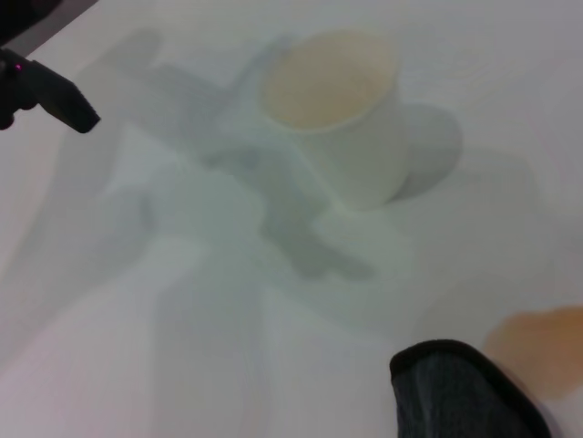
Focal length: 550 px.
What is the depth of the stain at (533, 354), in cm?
26.2
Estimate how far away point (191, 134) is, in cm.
43.3
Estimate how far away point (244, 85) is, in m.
0.443
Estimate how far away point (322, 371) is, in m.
0.290
